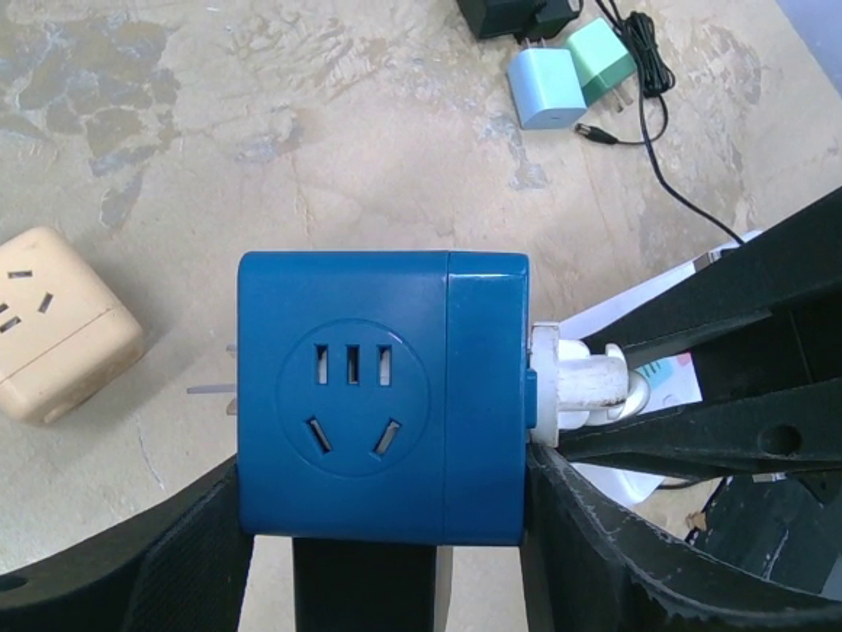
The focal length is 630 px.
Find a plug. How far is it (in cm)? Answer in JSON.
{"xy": [540, 73], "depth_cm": 39.5}
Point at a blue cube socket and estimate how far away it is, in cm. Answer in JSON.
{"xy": [386, 417], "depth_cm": 12.0}
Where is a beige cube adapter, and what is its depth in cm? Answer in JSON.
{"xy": [32, 323], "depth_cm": 22.9}
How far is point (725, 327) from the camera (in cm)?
16.4
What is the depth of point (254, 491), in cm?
12.4
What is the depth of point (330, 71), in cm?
36.2
